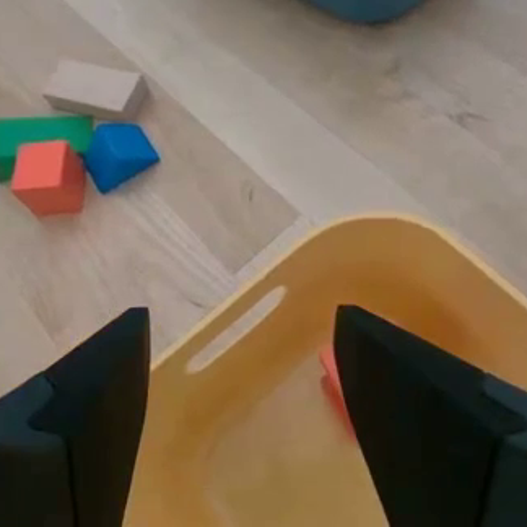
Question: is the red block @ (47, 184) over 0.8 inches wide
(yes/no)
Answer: Yes.

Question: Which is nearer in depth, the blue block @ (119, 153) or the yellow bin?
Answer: The yellow bin.

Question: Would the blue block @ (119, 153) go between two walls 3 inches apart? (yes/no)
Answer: Yes.

